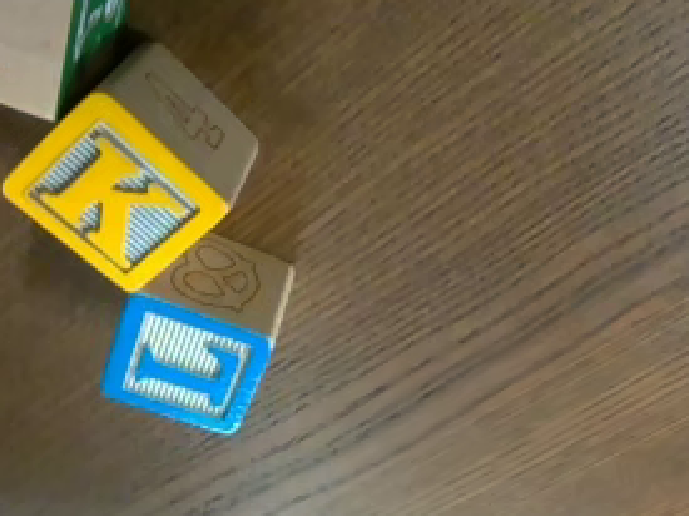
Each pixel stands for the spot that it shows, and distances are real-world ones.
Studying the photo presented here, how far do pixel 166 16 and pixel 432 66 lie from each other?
5.3cm

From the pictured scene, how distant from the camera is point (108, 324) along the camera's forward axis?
212 mm

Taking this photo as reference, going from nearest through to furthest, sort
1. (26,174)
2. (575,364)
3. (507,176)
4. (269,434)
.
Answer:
(26,174) → (507,176) → (575,364) → (269,434)

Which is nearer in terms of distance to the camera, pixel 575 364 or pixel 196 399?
pixel 196 399

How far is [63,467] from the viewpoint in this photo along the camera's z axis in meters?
0.24

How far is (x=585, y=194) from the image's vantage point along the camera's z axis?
0.18 metres

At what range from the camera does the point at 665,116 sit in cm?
16.8

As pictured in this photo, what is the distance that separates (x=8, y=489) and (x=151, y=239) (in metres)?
0.13

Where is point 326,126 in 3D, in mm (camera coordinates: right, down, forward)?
(-3, -28, 178)

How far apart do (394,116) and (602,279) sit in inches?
2.53

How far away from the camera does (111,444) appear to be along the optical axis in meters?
0.23

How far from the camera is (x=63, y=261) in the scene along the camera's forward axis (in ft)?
0.67

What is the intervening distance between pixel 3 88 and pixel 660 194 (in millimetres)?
131

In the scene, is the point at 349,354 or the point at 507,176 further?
the point at 349,354

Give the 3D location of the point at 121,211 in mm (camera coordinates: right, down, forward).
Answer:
(-39, -8, 158)

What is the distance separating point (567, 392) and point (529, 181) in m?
0.06

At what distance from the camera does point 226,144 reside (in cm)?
16.7

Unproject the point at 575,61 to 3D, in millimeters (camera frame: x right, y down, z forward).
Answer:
(48, -41, 164)

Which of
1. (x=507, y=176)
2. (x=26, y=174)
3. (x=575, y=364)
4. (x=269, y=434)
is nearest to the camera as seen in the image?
(x=26, y=174)

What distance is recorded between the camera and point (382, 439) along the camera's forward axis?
0.23m

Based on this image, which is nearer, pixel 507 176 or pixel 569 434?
pixel 507 176

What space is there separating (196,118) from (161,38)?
0.02 metres

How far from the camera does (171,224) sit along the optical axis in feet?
0.52
